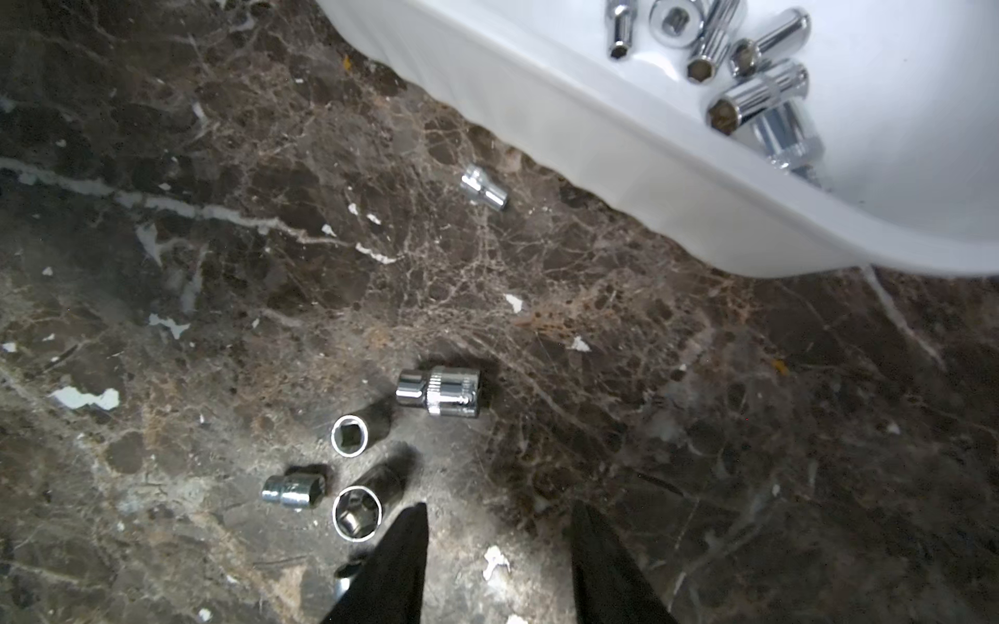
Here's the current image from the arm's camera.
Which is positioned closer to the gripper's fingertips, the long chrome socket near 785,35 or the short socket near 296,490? short socket
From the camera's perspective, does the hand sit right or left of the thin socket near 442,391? right
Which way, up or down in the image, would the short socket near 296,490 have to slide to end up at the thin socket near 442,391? up
